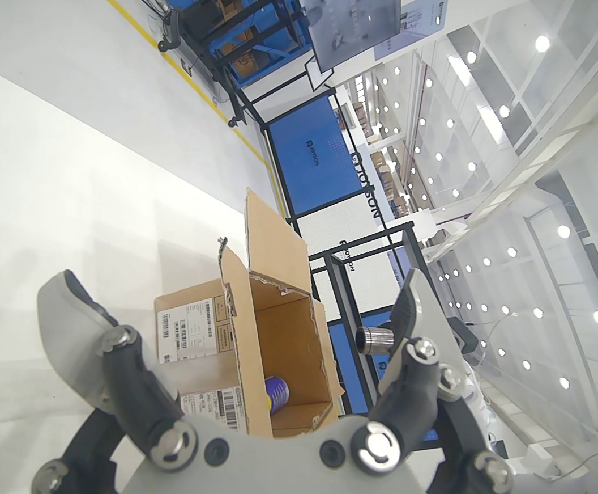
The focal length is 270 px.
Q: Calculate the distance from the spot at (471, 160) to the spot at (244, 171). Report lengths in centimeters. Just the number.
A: 492.0
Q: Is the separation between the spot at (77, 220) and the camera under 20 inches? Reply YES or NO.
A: YES
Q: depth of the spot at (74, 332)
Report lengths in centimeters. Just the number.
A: 7.6
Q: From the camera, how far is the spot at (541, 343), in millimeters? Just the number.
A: 5708
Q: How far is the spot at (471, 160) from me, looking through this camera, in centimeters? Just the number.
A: 557.0
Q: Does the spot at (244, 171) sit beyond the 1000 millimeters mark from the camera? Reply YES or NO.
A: YES
